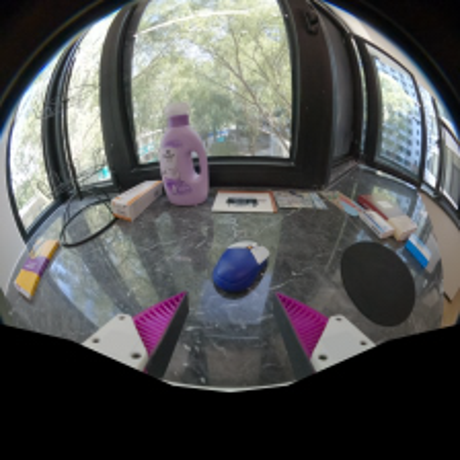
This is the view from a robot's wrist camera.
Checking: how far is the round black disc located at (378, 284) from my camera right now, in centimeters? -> 23.1 cm.
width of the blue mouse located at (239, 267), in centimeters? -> 6.5 cm.
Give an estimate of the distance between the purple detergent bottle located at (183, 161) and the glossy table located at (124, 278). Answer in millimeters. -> 296 mm.
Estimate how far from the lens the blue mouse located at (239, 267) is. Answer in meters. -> 0.252 m.
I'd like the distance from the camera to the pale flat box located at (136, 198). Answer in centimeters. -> 42.6 cm.
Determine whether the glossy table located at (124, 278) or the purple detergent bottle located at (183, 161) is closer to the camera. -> The glossy table.
